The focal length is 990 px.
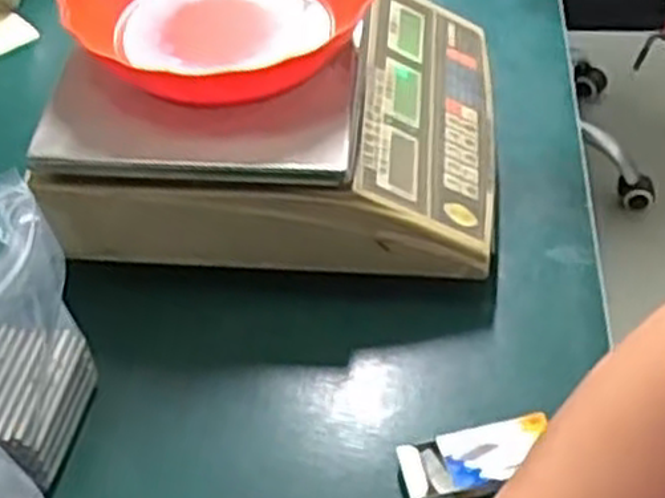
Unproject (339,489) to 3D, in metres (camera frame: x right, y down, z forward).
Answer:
(0.004, 0.141, 0.576)

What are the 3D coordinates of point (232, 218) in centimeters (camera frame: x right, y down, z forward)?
(-6.4, -2.0, 63.6)

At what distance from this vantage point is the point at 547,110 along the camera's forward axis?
2.670 feet

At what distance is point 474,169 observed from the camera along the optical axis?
0.695m

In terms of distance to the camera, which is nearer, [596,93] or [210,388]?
[210,388]

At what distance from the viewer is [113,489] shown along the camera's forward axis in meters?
0.601

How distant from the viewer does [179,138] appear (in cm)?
62.6

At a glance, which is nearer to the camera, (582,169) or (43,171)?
(43,171)

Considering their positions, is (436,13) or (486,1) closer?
(436,13)

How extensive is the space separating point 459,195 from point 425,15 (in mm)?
188

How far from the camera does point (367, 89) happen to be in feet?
2.255

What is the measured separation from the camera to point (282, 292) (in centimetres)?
67.7

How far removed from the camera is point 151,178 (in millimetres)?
622

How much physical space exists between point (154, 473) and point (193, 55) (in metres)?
0.279

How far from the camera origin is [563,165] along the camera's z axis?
0.766 metres

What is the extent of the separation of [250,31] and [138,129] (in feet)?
0.365

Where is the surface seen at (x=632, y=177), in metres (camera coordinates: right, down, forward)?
(0.522, -0.125, 1.726)

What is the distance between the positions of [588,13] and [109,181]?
94.8cm

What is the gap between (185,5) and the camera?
70.7 cm

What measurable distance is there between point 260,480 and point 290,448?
0.084 feet

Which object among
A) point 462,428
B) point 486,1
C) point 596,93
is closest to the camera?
point 462,428

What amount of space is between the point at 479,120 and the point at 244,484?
319 mm

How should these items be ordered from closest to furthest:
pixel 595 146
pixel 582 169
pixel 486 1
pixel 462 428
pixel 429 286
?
pixel 462 428 < pixel 429 286 < pixel 582 169 < pixel 486 1 < pixel 595 146
